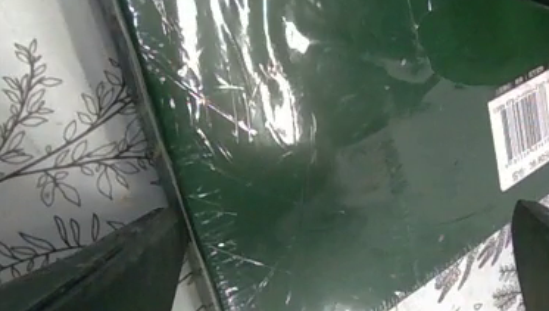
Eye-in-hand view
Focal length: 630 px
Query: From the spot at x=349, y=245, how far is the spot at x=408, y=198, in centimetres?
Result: About 2.3 cm.
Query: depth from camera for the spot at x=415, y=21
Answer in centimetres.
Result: About 17.1 cm.
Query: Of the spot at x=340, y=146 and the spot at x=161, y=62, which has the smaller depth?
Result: The spot at x=161, y=62.
